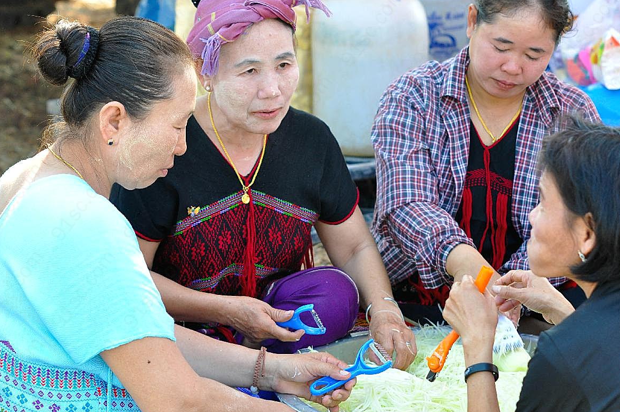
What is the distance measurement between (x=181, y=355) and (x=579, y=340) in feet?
2.61

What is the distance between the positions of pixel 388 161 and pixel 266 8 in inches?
32.0

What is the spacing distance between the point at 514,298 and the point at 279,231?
857mm

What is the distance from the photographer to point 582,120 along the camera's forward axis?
5.30 feet

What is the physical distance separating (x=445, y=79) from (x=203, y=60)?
3.28ft

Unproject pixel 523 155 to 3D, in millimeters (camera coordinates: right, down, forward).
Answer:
(775, -185, 2836)

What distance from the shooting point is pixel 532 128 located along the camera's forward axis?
2.87 metres

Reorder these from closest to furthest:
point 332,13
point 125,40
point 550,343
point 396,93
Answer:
point 550,343, point 125,40, point 396,93, point 332,13

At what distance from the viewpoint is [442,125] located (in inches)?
114

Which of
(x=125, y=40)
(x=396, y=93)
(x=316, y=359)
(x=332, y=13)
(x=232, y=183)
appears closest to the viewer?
(x=125, y=40)

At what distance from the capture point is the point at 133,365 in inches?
61.8

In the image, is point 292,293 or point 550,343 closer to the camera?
point 550,343

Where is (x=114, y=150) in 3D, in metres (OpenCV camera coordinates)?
(-0.44, -0.12, 1.76)

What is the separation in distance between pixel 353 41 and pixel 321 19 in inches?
8.6

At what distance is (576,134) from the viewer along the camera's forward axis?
154 cm

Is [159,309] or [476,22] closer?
[159,309]

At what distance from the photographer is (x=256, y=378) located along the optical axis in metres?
2.14

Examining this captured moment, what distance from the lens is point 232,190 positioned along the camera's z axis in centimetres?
249

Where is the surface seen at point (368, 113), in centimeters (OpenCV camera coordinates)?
(30, -48, 401)

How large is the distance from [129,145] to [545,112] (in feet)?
5.62

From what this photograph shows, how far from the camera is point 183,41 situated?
1871 millimetres

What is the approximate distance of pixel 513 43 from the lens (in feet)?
8.58

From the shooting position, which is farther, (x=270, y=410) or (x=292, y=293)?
(x=292, y=293)
